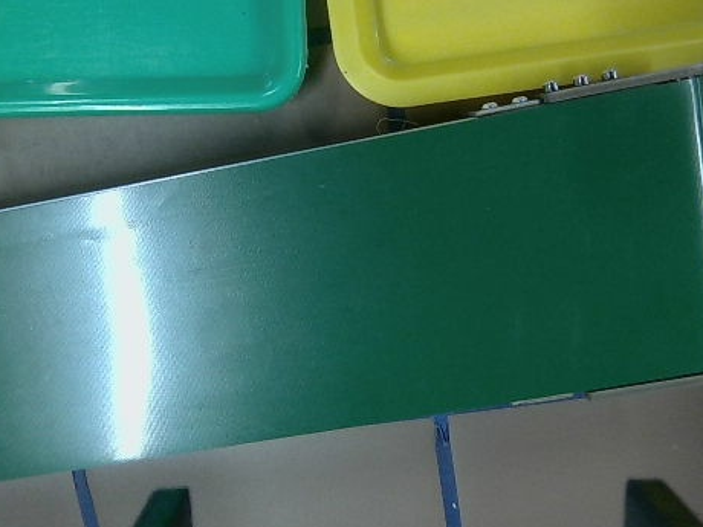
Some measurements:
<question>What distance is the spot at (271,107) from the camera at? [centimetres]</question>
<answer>Close to 39.7 cm.</answer>
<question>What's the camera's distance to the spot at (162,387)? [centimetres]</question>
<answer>That's 38.7 cm.</answer>
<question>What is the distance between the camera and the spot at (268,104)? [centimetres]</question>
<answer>It's about 39.5 cm away.</answer>
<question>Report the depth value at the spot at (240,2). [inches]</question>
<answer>Roughly 16.0 in from the viewpoint.</answer>
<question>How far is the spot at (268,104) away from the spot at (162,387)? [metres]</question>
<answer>It comes to 0.166 m.</answer>
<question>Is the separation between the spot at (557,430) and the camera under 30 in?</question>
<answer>yes</answer>
